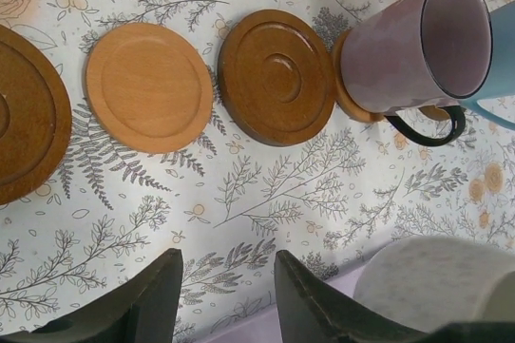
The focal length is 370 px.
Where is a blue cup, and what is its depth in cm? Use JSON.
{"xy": [513, 72], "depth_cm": 31.6}
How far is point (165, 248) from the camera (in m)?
0.268
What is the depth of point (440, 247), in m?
0.200
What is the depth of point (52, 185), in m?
0.234
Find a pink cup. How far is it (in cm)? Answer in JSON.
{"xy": [420, 53], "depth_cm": 25.4}
